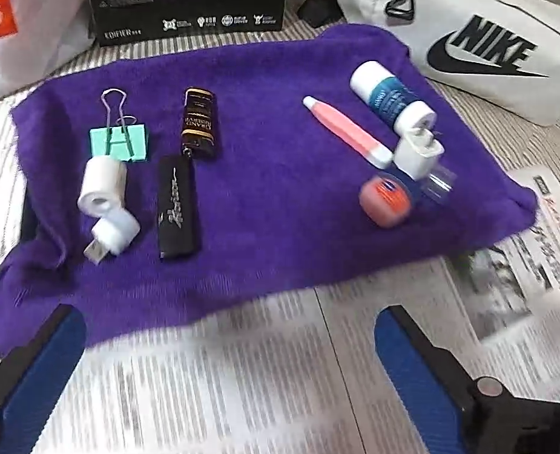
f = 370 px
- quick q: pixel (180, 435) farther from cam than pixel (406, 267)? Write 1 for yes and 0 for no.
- 0
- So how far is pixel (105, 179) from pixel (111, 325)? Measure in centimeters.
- about 9.1 cm
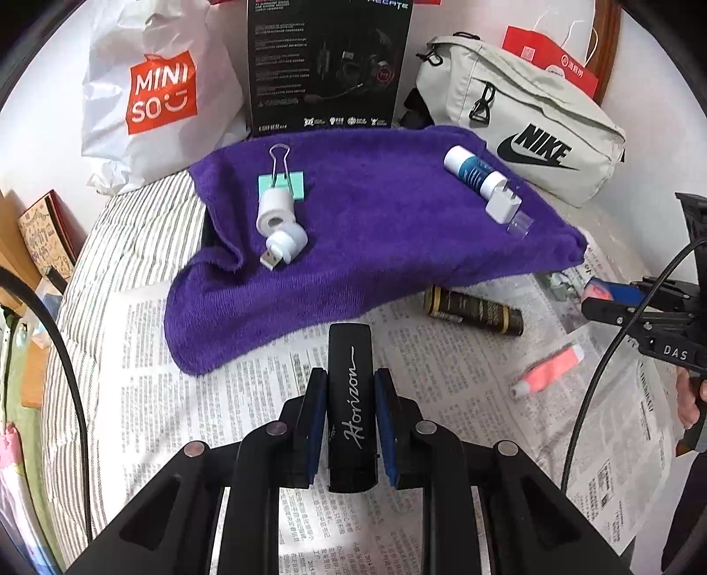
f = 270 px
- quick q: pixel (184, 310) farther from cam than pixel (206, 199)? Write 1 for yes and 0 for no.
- 0
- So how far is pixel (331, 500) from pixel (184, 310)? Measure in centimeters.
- about 12.9 cm
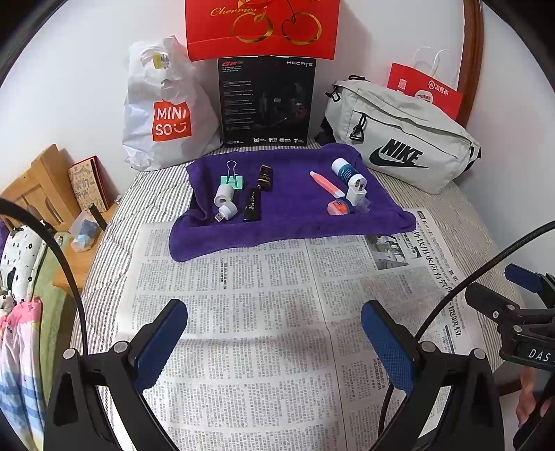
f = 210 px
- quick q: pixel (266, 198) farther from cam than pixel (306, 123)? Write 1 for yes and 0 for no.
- 0
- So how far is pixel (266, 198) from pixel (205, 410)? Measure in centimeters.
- about 32.6 cm
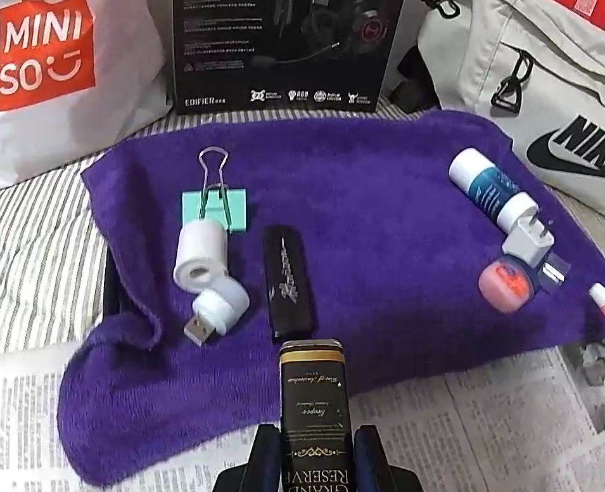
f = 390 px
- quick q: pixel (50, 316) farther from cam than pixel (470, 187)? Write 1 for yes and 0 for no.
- 0
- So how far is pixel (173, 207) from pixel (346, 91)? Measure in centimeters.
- about 23.1 cm
